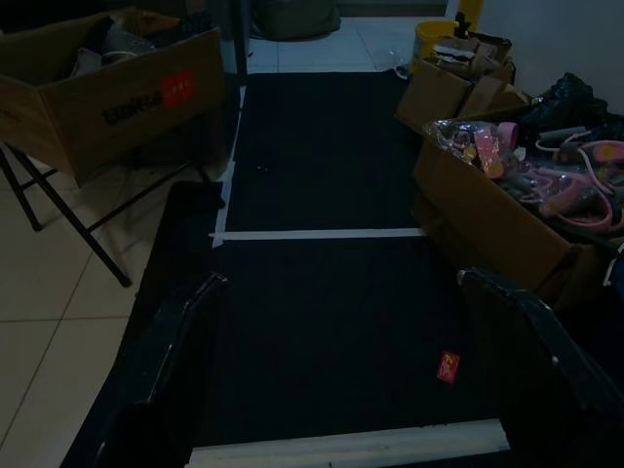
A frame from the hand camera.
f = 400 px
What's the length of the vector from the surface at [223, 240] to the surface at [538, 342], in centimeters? The distance is about 123.5 centimeters.
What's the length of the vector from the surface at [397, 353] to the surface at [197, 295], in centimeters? The distance is about 97.2 centimeters.
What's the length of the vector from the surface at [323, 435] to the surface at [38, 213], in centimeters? The distance is about 118.8 centimeters.
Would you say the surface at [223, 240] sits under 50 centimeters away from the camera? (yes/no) No.
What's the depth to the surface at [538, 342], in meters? The surface at [538, 342] sits about 0.074 meters away.
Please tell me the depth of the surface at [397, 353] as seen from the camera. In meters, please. Looks like 0.990 meters.
